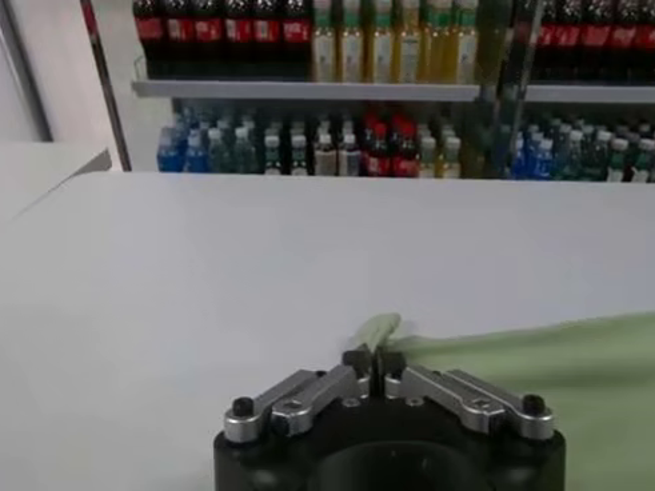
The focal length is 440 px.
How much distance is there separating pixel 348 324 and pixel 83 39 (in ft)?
6.040

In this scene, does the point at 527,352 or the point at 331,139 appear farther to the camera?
the point at 331,139

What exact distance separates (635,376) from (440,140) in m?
1.124

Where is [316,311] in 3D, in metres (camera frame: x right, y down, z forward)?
(-0.006, 0.039, 0.262)

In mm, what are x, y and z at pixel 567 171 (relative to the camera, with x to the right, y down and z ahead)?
(695, -214, 1227)

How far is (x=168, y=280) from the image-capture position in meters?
0.288

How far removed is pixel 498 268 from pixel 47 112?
1.981 metres

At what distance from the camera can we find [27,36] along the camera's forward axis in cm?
164.3

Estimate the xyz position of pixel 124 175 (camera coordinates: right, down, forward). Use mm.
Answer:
(-192, -66, 425)

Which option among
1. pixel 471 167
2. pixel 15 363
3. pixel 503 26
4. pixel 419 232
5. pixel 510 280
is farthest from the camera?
pixel 471 167

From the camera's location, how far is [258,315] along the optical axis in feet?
0.850

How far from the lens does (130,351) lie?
9.29 inches

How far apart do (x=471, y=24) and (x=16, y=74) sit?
62.72 inches

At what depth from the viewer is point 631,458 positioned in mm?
187

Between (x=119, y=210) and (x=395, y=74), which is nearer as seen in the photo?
(x=119, y=210)

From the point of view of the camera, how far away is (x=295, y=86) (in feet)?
3.591

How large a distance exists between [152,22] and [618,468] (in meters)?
1.205

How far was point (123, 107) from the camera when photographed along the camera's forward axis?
114.5 centimetres

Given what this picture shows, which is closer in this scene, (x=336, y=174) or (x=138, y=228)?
(x=138, y=228)

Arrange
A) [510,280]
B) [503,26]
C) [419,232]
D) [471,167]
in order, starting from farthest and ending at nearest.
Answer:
[471,167], [503,26], [419,232], [510,280]

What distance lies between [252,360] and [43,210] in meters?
0.250

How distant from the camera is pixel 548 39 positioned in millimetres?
1077

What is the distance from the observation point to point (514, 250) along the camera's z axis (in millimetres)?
319
